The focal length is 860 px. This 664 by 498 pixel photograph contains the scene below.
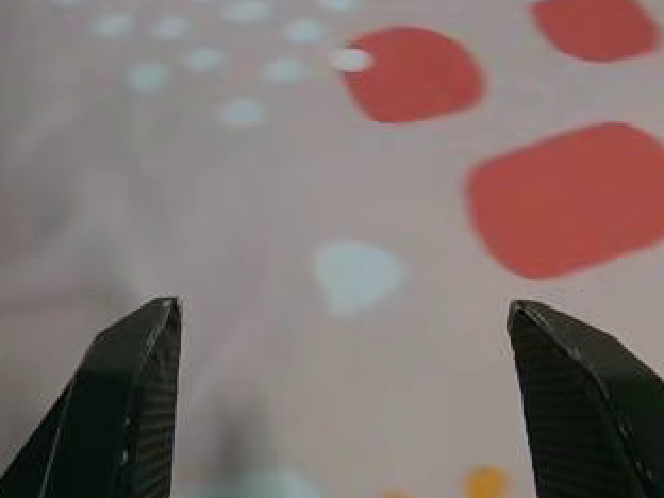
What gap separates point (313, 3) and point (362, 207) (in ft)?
0.290

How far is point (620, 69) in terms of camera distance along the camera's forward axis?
11.68 inches

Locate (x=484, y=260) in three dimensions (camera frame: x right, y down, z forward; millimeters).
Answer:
(43, 3, 254)

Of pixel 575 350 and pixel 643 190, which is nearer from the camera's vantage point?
pixel 575 350

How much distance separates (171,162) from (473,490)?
12.8 cm

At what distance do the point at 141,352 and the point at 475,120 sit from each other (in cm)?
20.1

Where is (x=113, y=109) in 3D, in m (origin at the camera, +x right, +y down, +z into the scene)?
(-0.071, -0.045, 0.272)

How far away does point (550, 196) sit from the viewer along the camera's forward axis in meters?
0.267

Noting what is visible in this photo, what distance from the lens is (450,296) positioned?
0.247m

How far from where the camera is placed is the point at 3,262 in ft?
0.870

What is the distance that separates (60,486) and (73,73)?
0.231 meters

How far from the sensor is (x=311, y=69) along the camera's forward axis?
28.2cm

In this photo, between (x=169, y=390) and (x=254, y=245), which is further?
(x=254, y=245)

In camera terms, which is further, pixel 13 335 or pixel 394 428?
pixel 13 335

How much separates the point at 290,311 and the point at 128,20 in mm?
126

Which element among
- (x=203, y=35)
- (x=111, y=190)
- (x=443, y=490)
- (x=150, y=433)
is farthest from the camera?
(x=203, y=35)

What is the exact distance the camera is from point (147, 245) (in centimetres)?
24.7

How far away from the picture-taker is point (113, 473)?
77 millimetres

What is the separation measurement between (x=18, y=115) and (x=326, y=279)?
0.122m

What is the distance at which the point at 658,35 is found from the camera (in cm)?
30.9

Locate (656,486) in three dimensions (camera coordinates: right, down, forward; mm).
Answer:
(28, 21, 78)

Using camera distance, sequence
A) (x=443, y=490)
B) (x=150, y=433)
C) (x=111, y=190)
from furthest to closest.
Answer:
1. (x=111, y=190)
2. (x=443, y=490)
3. (x=150, y=433)

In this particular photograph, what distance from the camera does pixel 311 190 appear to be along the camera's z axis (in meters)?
0.256
